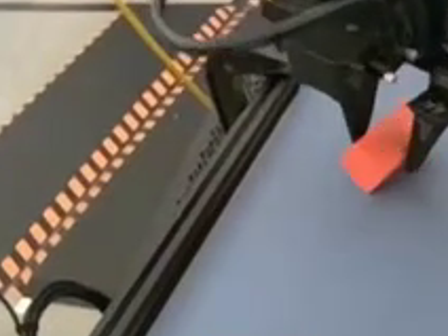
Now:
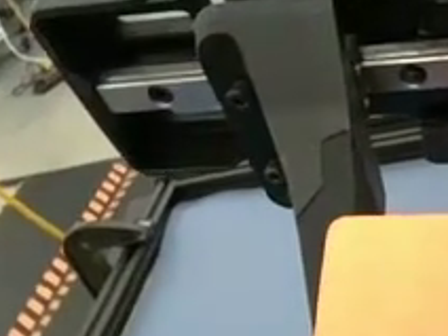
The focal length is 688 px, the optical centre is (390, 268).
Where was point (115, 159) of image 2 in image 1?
[217, 3]
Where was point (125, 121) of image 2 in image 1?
moved
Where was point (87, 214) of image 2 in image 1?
[183, 54]
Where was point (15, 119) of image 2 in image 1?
out of view
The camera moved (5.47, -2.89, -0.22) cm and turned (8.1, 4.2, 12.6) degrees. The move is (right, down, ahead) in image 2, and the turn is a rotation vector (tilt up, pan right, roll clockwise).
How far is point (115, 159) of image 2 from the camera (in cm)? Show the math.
In image 1: (217, 3)
Lens distortion: small
Corrected for the turn = (217, 3) rotated by (-8.1, -4.2, -12.6) degrees = (128, 152)
Shift in x = 128 - 115 = 13 px
Pixels from centre = 128 - 390 = -262 px
Depth = (focal length * move right - pixels from centre * move ahead) / shift = (688 * 5.47 - (-262) * (-0.22)) / 13 = (3763.36 - 57.64) / 13 = 3705.72 / 13 = 285.1 cm
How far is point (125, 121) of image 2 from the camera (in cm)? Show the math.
In image 1: it moved, so can't triangulate
Depth: about 17.2 cm
